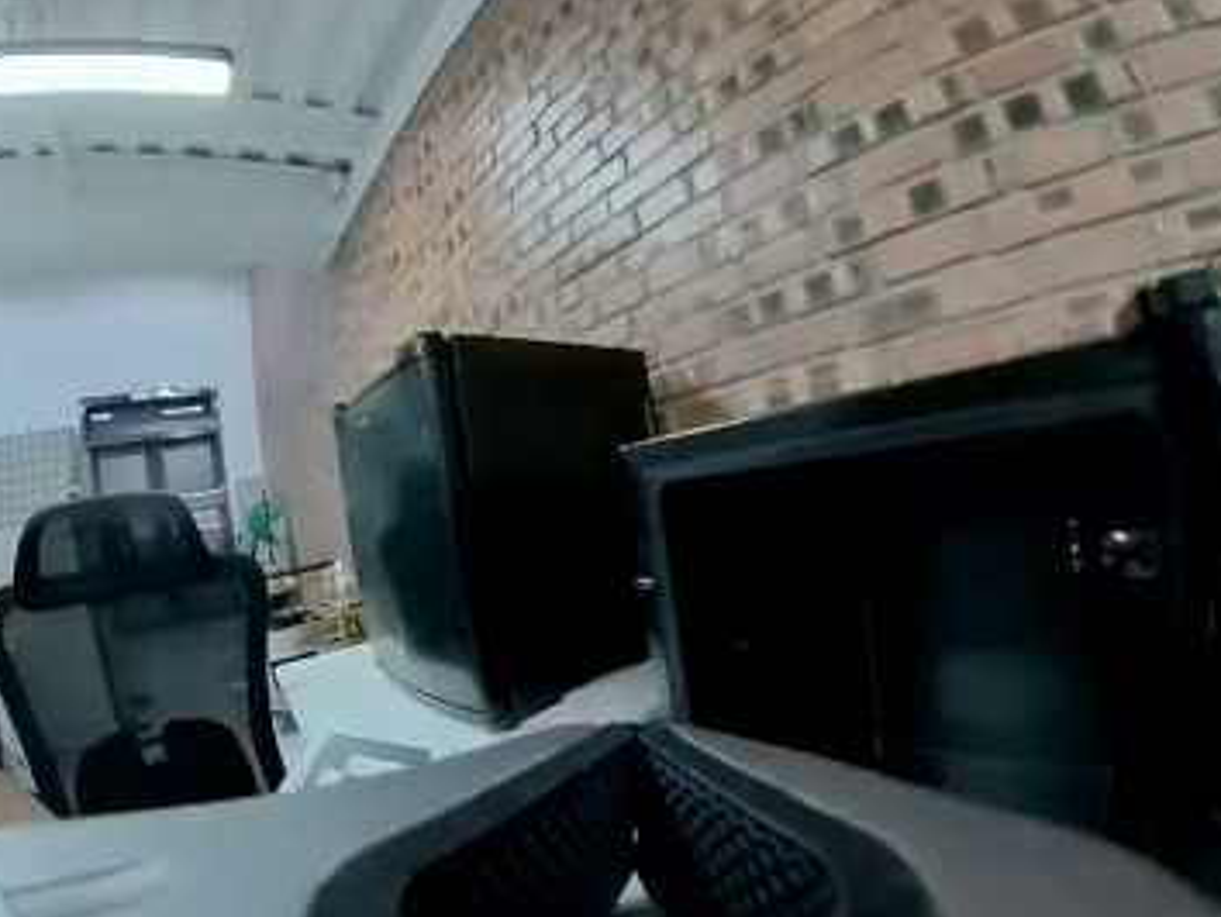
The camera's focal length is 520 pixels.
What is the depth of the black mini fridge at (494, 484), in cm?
61.4
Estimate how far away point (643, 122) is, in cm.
79.6
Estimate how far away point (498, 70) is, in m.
1.101
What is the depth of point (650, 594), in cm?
39.6
